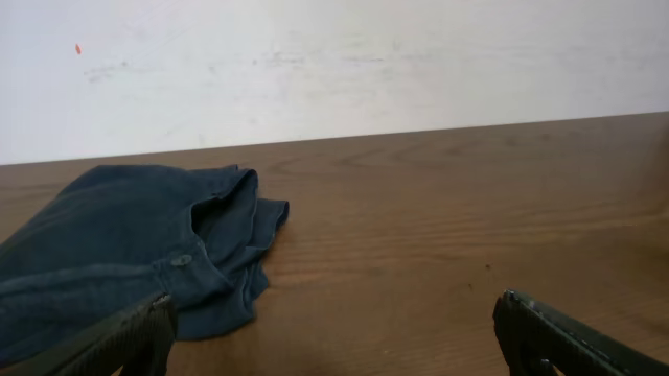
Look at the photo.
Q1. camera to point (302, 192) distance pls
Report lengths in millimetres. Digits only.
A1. 471

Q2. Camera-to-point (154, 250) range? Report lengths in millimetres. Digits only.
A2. 281

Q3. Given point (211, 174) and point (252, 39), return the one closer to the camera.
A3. point (211, 174)

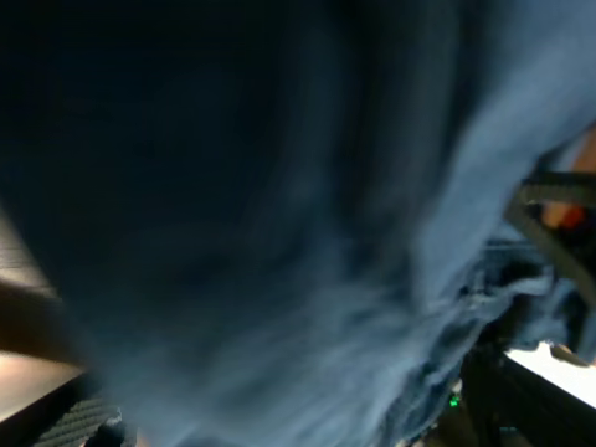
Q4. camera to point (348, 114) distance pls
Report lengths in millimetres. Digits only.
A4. 105

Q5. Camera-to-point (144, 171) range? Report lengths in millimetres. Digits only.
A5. 81

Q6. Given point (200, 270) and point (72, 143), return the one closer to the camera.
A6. point (72, 143)

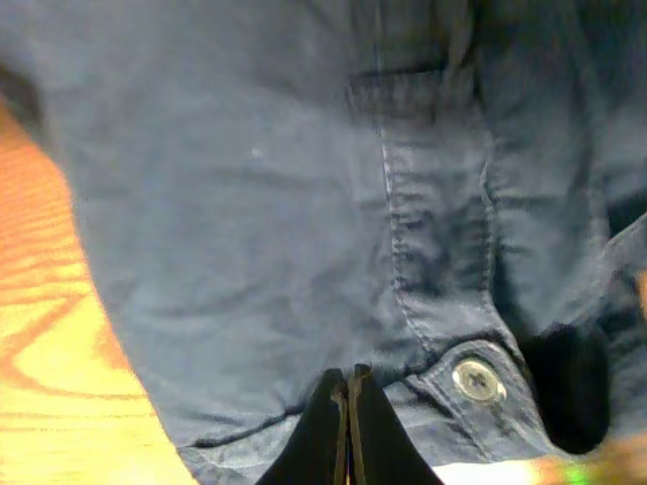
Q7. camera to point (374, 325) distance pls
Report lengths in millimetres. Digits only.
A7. 173

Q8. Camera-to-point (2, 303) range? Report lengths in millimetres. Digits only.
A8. 296

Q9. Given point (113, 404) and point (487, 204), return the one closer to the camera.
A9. point (487, 204)

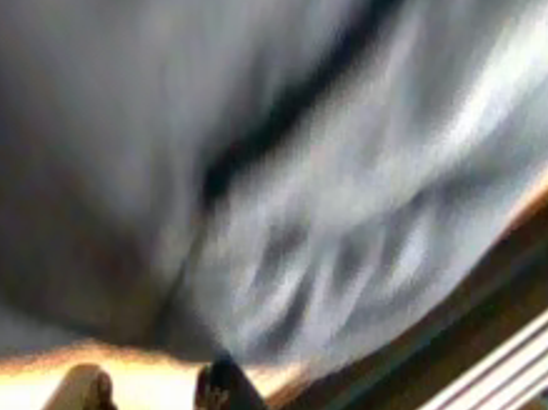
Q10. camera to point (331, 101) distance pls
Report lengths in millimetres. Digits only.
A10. 128

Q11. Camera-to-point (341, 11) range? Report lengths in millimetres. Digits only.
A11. 118

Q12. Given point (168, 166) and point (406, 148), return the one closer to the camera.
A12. point (168, 166)

